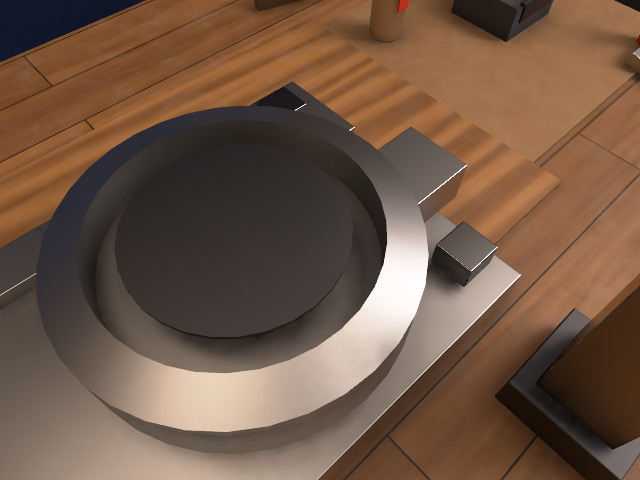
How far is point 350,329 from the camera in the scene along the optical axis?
439mm

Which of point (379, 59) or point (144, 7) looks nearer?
point (379, 59)

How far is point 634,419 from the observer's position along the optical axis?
17.64 inches

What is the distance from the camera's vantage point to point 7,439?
482 millimetres

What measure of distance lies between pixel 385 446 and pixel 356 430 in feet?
0.24

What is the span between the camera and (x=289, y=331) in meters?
0.49

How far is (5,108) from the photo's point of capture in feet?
2.73

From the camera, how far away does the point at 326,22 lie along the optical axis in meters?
0.97

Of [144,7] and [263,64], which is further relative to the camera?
[144,7]

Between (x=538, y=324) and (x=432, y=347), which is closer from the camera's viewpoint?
(x=432, y=347)

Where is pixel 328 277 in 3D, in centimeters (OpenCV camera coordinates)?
(0.8, 3.4, 46.9)

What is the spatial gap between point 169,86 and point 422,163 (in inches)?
19.22

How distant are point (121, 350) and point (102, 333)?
0.02m

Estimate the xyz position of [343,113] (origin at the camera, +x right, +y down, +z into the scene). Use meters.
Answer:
(0.038, -0.204, 0.824)

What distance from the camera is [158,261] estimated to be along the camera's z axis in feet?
1.55

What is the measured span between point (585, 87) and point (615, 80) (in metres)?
0.06

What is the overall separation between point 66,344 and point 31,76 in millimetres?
638

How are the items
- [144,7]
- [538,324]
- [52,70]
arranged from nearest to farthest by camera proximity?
1. [538,324]
2. [52,70]
3. [144,7]

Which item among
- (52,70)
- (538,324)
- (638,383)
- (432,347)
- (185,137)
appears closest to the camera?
(638,383)

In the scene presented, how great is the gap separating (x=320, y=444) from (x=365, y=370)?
0.11 meters

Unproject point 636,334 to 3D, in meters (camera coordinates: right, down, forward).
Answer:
(0.242, 0.072, 0.391)

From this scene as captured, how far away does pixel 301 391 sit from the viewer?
1.361ft

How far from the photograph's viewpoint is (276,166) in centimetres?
54.4
